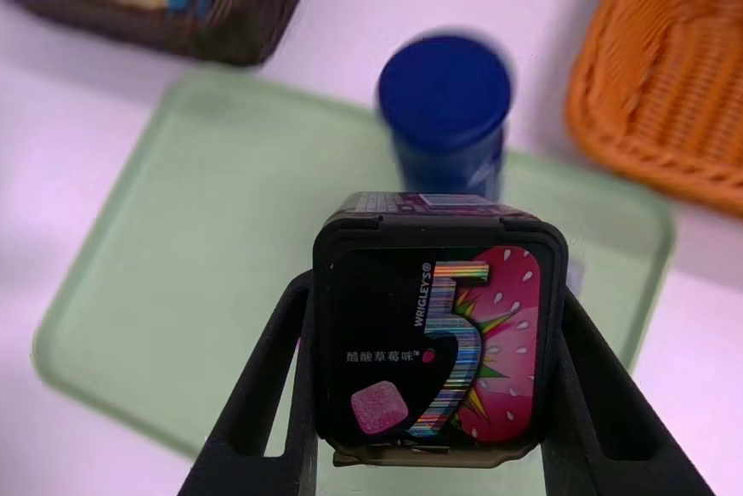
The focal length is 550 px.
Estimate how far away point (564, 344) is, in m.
0.110
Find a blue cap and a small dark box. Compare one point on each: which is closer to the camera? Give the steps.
Blue cap: pixel (445, 110), depth ≈ 19.3 cm
Small dark box: pixel (439, 336), depth ≈ 10.0 cm
Comparison: 10.0 < 19.3
Closer to the camera: small dark box
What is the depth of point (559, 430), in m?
0.100
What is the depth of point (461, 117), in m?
0.192
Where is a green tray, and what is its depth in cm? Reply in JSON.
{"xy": [198, 255], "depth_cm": 39.8}
